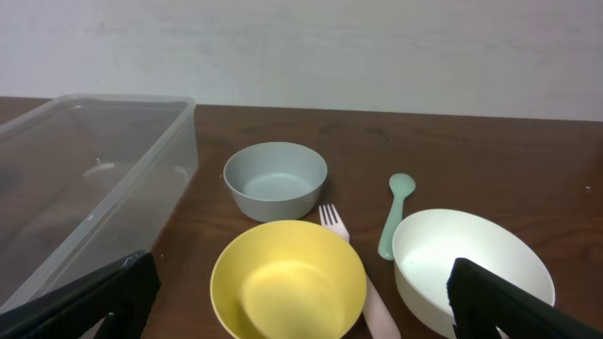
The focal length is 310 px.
> Point <398, 307> — depth? Answer in cm.
approximately 26.1 cm
> Need the closer of point <137, 286> and point <54, 221> to the camera.
point <137, 286>
> Which is more close to camera, point <159, 144> or point <365, 109>?
point <159, 144>
> What distance is point <463, 291> from the camera at? Answer in cm.
approximately 8.6 cm
> depth of point <31, 76>
Answer in cm.
approximately 61.8 cm
